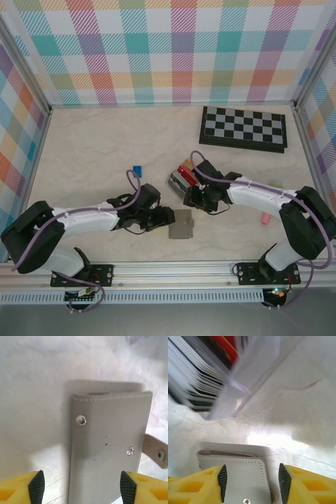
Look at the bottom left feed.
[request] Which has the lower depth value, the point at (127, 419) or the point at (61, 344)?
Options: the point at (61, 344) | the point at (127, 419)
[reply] the point at (61, 344)
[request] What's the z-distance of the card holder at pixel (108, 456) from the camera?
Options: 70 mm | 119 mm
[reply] 119 mm
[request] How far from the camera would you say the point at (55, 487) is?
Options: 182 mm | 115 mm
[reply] 115 mm
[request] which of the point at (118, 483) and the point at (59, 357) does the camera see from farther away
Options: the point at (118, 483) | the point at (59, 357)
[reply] the point at (118, 483)
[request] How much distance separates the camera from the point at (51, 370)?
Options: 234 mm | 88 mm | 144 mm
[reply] 88 mm
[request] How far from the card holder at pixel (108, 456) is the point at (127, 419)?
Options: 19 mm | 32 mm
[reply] 32 mm
